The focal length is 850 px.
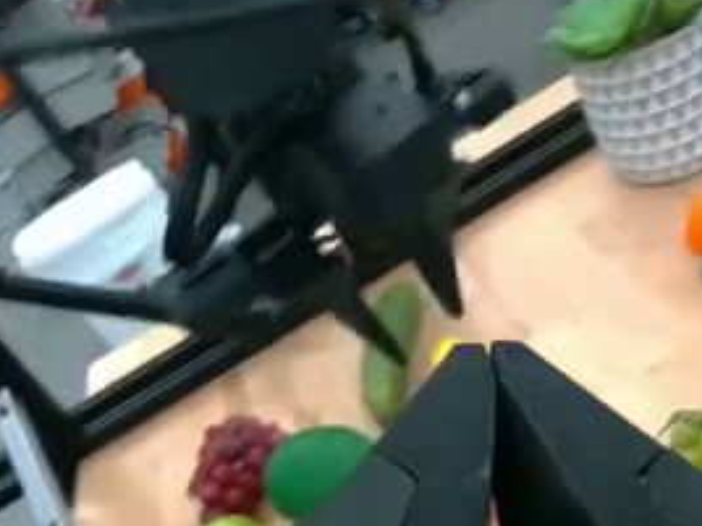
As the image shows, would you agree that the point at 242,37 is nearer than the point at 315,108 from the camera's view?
Yes

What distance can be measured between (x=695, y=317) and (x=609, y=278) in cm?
9.5

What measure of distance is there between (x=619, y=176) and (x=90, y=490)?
0.56 metres

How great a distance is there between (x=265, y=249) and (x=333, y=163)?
5.5cm

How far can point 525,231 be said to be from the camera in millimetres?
773

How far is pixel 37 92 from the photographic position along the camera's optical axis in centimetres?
261.3

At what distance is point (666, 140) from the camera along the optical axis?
27.14 inches

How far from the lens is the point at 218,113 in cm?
28.5

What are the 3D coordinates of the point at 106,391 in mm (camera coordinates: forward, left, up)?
(883, 247, -130)

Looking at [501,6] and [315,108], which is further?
[501,6]

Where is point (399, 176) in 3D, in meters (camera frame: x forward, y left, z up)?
(0.313, -0.018, 0.032)

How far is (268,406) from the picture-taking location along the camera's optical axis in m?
0.76

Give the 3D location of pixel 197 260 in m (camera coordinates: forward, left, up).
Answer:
(0.354, 0.062, 0.001)

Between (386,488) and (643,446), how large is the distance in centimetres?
2.4

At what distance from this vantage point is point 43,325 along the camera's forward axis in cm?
346.8

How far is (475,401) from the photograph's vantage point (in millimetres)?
85

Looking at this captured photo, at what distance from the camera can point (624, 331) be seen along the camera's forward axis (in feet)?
1.98

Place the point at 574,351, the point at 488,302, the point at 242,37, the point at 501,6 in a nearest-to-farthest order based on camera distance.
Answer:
the point at 242,37 < the point at 574,351 < the point at 488,302 < the point at 501,6

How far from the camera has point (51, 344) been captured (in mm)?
3268

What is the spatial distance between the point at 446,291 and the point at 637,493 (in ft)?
1.10

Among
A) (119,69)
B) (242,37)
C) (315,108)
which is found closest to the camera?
(242,37)

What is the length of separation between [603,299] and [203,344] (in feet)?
1.35
